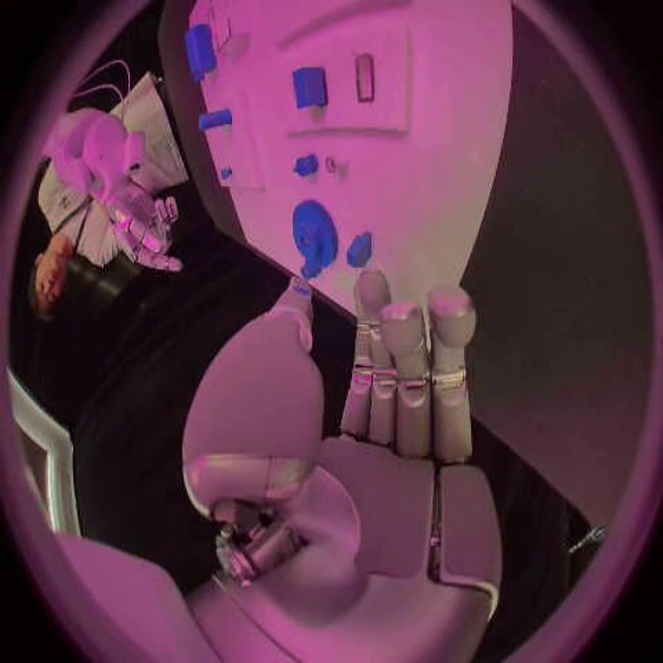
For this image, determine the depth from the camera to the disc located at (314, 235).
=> around 17.3 cm
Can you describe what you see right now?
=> A robotic hand reaches toward a pale table holding several blue objects, with another robotic hand and part of a person off to the left, all under a pinkish tint.
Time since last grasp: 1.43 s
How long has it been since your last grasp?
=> 1.43 s
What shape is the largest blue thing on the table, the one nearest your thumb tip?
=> Round, like a disc
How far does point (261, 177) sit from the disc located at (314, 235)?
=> around 10.5 cm
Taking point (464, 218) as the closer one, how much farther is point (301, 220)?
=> around 8.4 cm
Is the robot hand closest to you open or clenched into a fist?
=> Open
